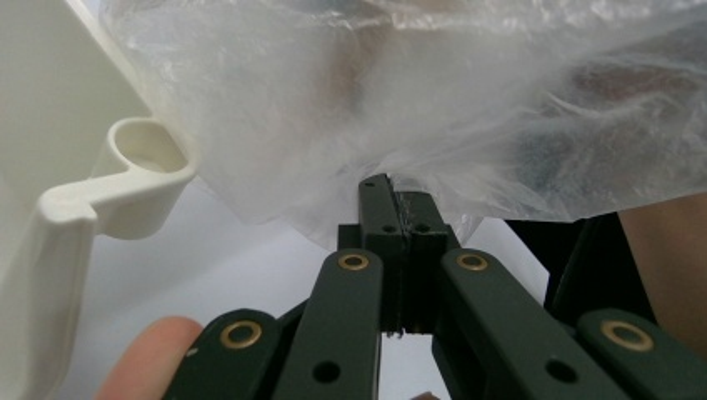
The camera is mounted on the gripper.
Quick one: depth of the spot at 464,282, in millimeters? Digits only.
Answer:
69
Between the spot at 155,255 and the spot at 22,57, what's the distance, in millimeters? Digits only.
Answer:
79
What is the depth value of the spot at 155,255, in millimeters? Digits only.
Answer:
148
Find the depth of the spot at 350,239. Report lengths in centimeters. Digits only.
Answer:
9.6
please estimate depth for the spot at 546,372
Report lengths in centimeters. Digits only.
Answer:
4.8
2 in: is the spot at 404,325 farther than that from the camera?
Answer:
yep
